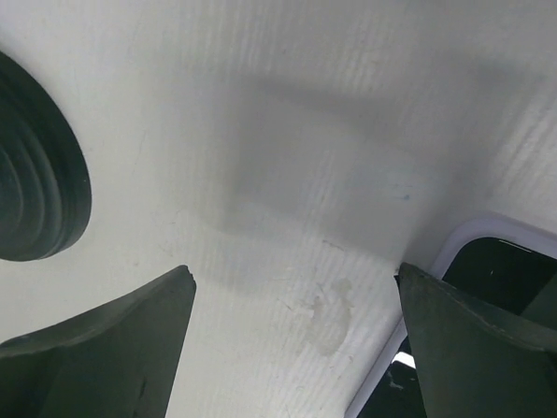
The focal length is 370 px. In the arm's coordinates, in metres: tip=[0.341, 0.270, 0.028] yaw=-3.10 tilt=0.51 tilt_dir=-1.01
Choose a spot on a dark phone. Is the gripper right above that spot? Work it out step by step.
Dark phone: at (506, 275)
Where the gripper would land: (305, 255)
Gap right in the picture ~ 0.078 m
Gap up in the picture ~ 0.007 m, after correcting for the viewing angle (in raw pixels, the point is below the landing spot)
Picture right, in the arm's axes = (cos(yaw), sin(yaw)) = (cos(-3.10), sin(-3.10)) = (-0.999, -0.042)
Picture up, in the arm's axes = (-sin(yaw), cos(yaw)) = (0.042, -0.999)
Move = gap right * picture right + gap up * picture up = 0.078 * (-0.999, -0.042) + 0.007 * (0.042, -0.999) = (-0.078, -0.010) m
New position = tip + move = (0.341, 0.270) + (-0.078, -0.010) = (0.263, 0.260) m
Distance to move = sqrt((-0.078)**2 + (-0.010)**2) = 0.079 m
Lined up (within 0.02 m)? 0.079 >= 0.02, so no
